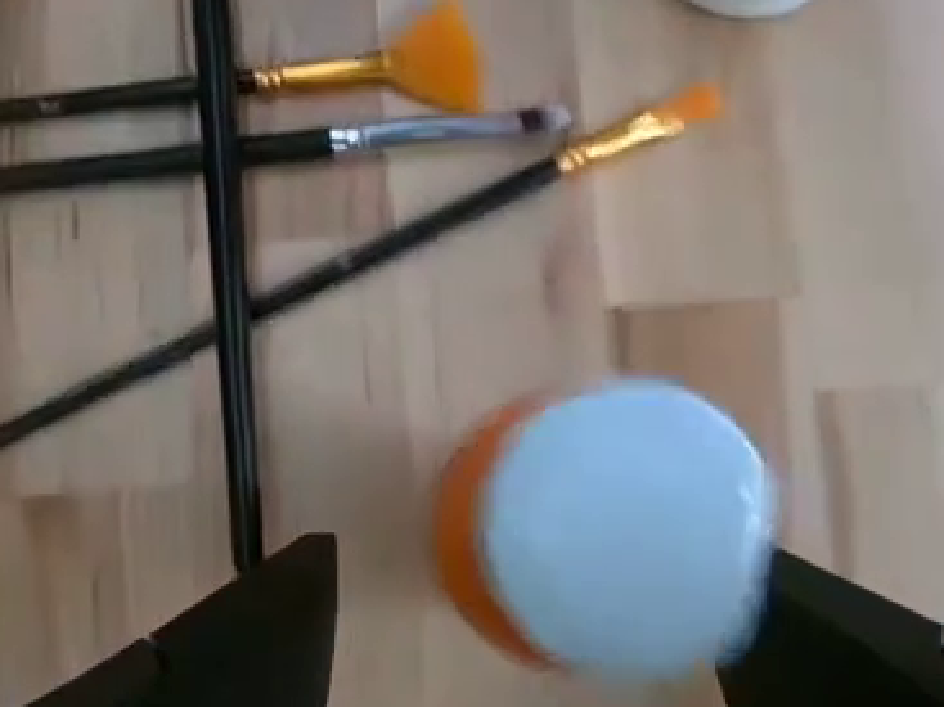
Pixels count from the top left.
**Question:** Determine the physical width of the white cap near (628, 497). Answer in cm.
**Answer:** 2.6 cm.

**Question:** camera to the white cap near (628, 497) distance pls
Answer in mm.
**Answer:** 73 mm.

